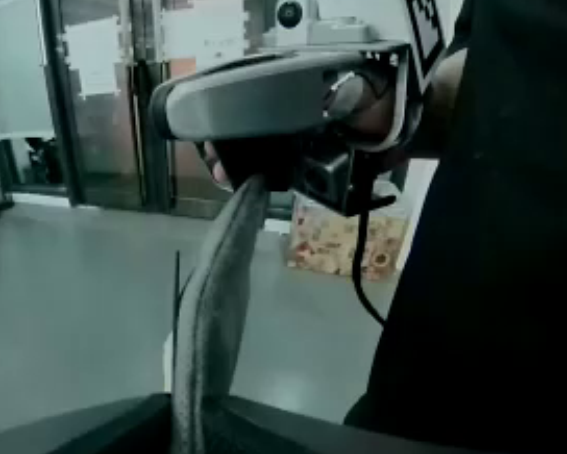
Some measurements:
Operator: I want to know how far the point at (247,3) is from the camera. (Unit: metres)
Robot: 1.639 m, roughly.
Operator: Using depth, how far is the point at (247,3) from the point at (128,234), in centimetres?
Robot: Around 165.9 cm.
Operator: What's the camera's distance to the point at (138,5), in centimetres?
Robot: 161.4 cm.
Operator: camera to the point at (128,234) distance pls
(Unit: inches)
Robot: Its depth is about 77.4 in.
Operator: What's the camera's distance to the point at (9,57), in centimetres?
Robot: Approximately 169.7 cm.
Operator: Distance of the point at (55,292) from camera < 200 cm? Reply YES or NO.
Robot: YES
